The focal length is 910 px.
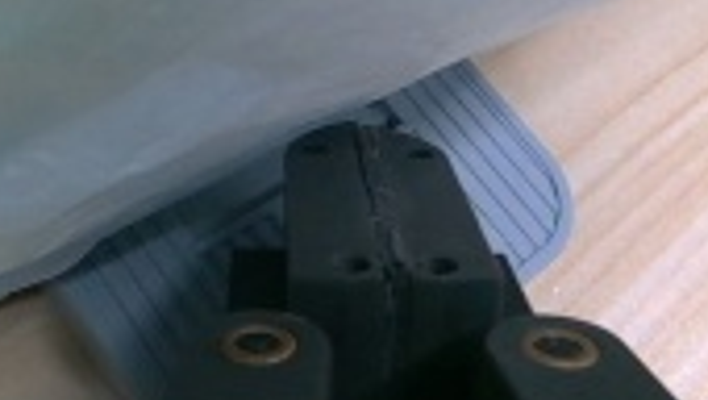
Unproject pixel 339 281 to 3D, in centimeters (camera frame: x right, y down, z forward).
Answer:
(-0.1, 0.7, 8.1)

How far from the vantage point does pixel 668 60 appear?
0.544 ft

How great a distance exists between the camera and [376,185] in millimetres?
95

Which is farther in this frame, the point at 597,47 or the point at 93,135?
the point at 597,47

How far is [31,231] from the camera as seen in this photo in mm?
76

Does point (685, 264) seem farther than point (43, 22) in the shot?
Yes

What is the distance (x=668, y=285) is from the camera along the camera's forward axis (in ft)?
0.460

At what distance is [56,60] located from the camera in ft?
0.201

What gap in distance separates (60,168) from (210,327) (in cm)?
1.9

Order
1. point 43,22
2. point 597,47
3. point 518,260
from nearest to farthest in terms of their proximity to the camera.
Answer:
point 43,22, point 518,260, point 597,47

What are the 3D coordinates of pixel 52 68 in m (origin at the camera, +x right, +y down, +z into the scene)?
(-0.021, -0.009, 0.062)

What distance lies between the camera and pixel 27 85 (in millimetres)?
62

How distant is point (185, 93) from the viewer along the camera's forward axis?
0.070 m

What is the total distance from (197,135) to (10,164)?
15 mm

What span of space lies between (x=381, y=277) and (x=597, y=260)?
6.8cm

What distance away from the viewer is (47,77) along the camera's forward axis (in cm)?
6.2

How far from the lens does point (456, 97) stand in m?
0.135

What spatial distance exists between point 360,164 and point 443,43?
0.071ft

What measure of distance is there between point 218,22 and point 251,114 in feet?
0.045

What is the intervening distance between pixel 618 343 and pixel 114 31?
0.154 feet

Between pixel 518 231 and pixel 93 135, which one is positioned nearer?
pixel 93 135

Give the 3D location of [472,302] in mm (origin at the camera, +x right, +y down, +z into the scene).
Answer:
(10, 9, 81)

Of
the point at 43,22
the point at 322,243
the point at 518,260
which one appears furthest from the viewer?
the point at 518,260
